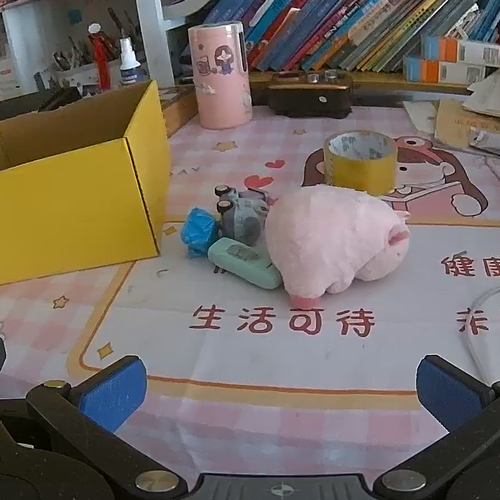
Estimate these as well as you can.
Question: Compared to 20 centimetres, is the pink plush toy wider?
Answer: no

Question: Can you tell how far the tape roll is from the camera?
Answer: approx. 42.0 centimetres

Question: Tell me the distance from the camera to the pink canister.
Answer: approx. 54.8 centimetres

